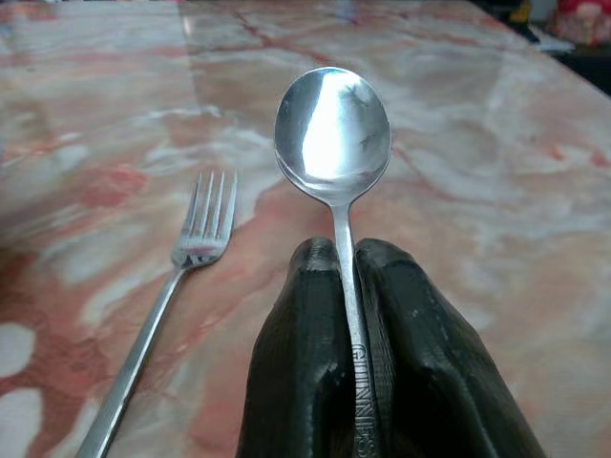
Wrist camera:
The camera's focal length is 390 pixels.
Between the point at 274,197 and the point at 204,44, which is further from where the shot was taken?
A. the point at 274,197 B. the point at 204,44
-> B
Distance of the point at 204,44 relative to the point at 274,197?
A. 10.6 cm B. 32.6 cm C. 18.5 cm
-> B
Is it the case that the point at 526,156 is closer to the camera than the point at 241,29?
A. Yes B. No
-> A
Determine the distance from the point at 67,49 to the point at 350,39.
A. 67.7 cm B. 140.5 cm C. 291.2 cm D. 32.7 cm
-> D
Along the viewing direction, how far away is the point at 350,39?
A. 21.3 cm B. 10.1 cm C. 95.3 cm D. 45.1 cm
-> D
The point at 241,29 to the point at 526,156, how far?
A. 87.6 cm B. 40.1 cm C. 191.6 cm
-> B
